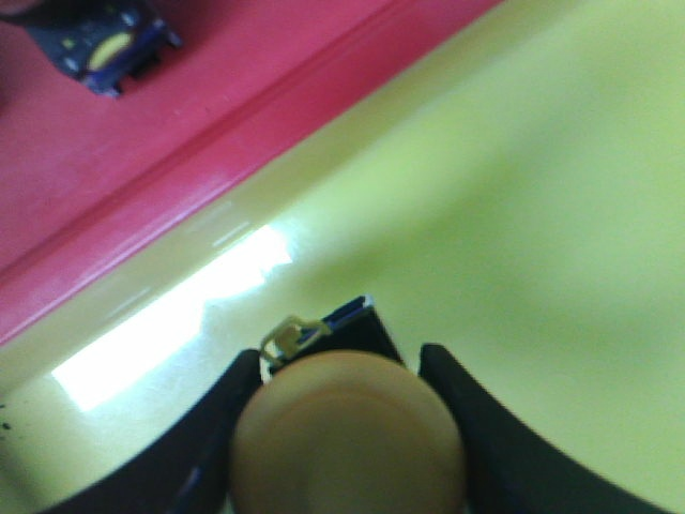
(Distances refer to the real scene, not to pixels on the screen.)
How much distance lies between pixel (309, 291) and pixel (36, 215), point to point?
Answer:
roughly 9 cm
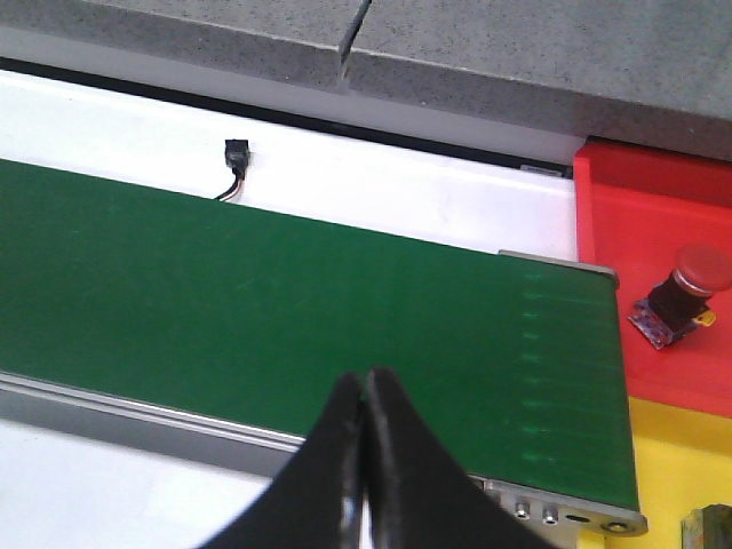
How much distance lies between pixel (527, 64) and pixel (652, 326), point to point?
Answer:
roughly 23 cm
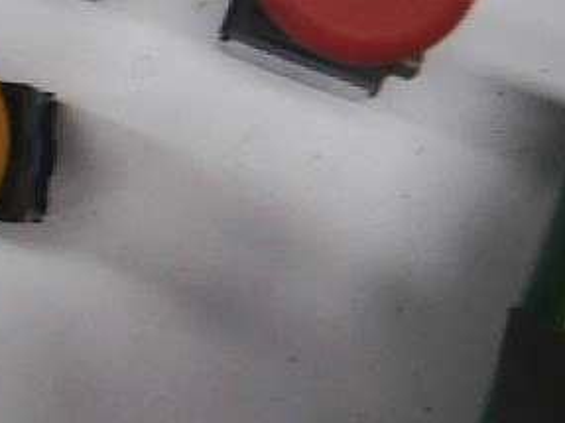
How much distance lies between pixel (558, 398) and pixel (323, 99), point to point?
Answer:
roughly 14 cm
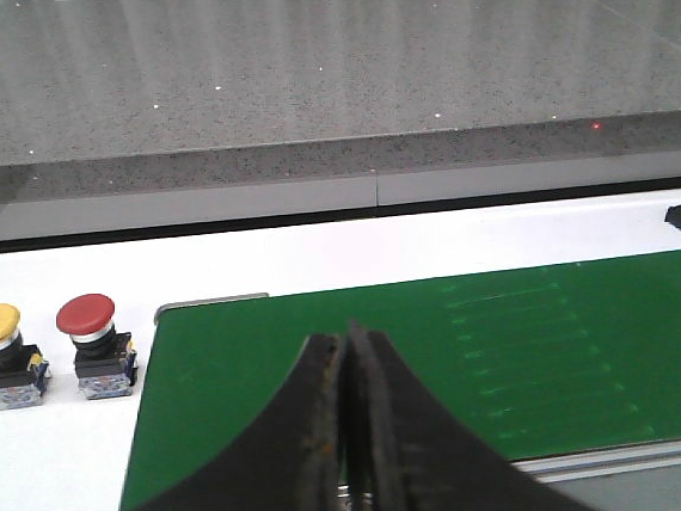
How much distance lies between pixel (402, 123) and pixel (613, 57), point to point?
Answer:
roughly 29 cm
